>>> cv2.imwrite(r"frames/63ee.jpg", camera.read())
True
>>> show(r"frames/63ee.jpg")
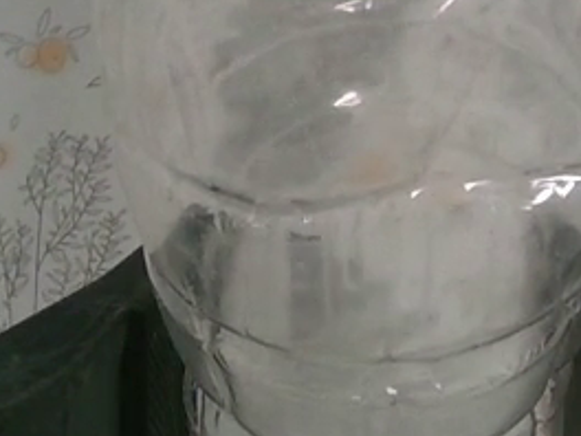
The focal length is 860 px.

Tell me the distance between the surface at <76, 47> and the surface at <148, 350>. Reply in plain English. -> Straight-line distance, the surface at <76, 47> to the surface at <148, 350>: 23.9 centimetres.
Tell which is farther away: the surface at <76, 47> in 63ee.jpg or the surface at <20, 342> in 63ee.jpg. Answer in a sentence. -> For the surface at <76, 47> in 63ee.jpg versus the surface at <20, 342> in 63ee.jpg, the deeper object is the surface at <76, 47> in 63ee.jpg.
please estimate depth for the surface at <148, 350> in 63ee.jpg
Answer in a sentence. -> The distance between the lens and the surface at <148, 350> in 63ee.jpg is 10.7 centimetres.
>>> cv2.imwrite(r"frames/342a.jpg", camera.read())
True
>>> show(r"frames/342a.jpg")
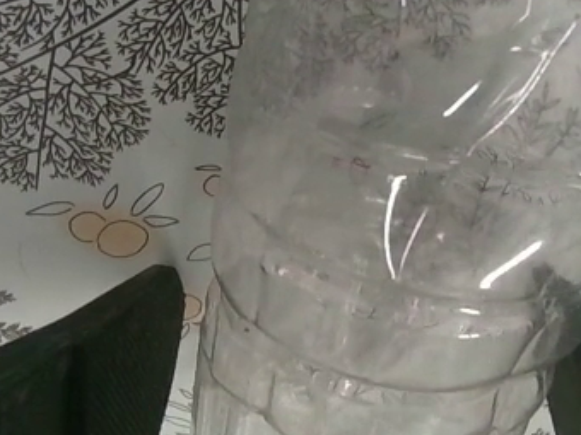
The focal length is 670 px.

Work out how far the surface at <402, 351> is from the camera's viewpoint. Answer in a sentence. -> From where the picture was taken, the surface at <402, 351> is about 10.6 centimetres away.
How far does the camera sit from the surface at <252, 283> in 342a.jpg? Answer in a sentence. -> The camera is separated from the surface at <252, 283> in 342a.jpg by 11.4 centimetres.
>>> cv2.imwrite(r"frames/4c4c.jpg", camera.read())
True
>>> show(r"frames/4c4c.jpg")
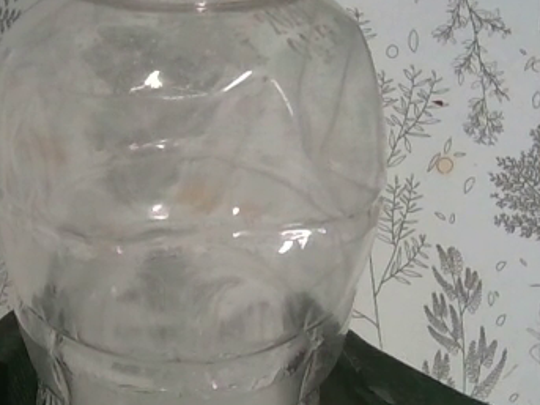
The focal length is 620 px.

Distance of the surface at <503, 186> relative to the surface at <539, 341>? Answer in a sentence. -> Measured point to point, the surface at <539, 341> and the surface at <503, 186> are 7.2 centimetres apart.
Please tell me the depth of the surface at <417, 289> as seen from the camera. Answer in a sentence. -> The surface at <417, 289> has a depth from the camera of 30.5 centimetres.
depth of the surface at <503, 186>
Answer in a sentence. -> The surface at <503, 186> appears at a camera distance of 31.0 centimetres.
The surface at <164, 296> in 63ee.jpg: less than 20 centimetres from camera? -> Yes.
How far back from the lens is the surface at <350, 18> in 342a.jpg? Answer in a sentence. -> The camera sees the surface at <350, 18> in 342a.jpg at a depth of 9.8 centimetres.
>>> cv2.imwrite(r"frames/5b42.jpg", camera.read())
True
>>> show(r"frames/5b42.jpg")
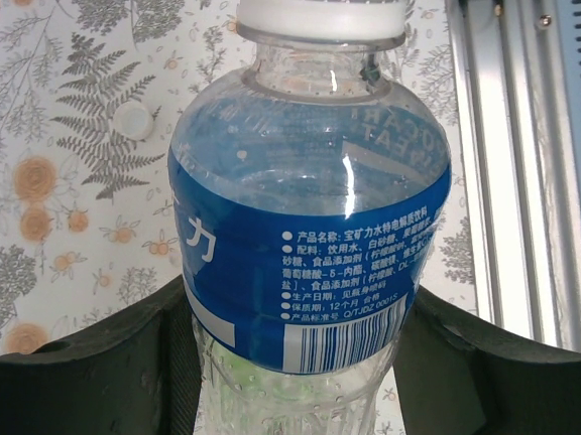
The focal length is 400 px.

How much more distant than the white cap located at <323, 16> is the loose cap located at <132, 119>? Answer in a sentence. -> Taking the white cap located at <323, 16> as the reference, the loose cap located at <132, 119> is farther away by 28.4 centimetres.
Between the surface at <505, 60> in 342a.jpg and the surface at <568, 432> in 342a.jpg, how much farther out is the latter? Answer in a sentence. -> The range offset of the surface at <568, 432> in 342a.jpg beyond the surface at <505, 60> in 342a.jpg is 2.2 centimetres.
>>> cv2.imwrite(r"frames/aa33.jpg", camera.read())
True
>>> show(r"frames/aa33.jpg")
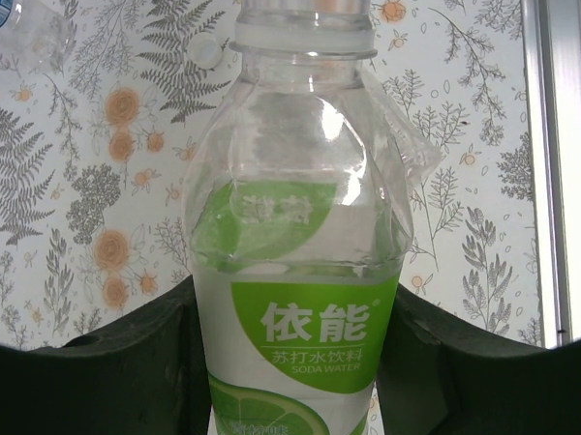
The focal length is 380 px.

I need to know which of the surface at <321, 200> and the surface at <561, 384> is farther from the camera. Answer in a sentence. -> Of the two, the surface at <321, 200> and the surface at <561, 384>, the farther is the surface at <321, 200>.
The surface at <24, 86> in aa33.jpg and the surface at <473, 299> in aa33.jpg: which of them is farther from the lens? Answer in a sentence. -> Between the surface at <24, 86> in aa33.jpg and the surface at <473, 299> in aa33.jpg, the greater distance from the camera belongs to the surface at <24, 86> in aa33.jpg.
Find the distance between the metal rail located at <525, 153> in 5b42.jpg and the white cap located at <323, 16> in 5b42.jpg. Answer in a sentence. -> Measured point to point, the metal rail located at <525, 153> in 5b42.jpg and the white cap located at <323, 16> in 5b42.jpg are 31.9 centimetres apart.
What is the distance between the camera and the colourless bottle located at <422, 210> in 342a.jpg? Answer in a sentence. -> The distance between the lens and the colourless bottle located at <422, 210> in 342a.jpg is 9.7 centimetres.
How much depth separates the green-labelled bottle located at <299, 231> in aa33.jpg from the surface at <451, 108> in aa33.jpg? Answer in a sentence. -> Behind the green-labelled bottle located at <299, 231> in aa33.jpg, at a greater camera distance, sits the surface at <451, 108> in aa33.jpg, by 22.8 centimetres.
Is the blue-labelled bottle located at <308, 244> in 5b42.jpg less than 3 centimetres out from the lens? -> No.
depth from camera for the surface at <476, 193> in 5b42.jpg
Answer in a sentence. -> The range from the camera to the surface at <476, 193> in 5b42.jpg is 32.1 centimetres.
